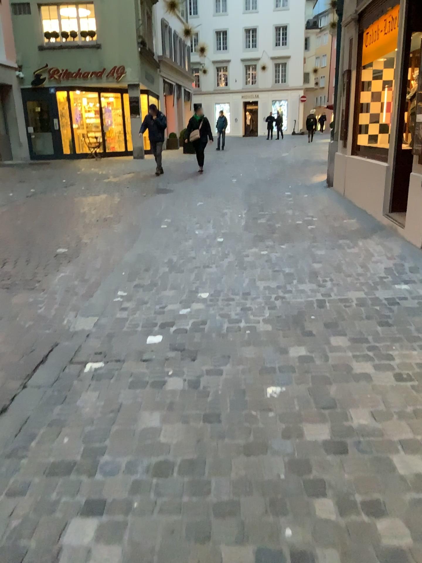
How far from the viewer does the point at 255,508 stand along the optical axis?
1.59 meters

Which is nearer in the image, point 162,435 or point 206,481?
point 206,481

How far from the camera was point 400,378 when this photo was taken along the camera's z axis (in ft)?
7.56

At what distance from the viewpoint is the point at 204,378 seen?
2.45 m

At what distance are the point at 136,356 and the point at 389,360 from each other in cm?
141

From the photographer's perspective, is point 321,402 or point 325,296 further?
point 325,296

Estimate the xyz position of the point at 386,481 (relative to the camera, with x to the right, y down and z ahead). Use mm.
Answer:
(633, 738, 1671)

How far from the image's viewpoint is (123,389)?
2393 mm

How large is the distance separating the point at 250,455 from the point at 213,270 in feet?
8.19

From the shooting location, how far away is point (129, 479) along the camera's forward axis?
5.79 ft

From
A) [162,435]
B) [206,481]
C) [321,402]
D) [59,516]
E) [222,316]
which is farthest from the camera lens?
[222,316]

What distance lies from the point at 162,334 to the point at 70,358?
596 millimetres

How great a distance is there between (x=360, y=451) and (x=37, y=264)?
3.66 meters

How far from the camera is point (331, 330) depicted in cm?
290

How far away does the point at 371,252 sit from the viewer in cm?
444

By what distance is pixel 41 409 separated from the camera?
226 centimetres

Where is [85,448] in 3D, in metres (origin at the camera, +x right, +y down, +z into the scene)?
(-0.52, 0.73, 1.96)

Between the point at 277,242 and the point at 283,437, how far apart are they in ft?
10.6

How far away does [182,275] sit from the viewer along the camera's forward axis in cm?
416

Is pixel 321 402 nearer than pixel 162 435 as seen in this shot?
No

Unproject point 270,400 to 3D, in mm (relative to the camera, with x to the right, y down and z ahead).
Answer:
(284, 589, 2203)

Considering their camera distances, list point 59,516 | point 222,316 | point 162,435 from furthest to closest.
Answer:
point 222,316, point 162,435, point 59,516

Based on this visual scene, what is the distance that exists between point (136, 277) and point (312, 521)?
2.93 meters
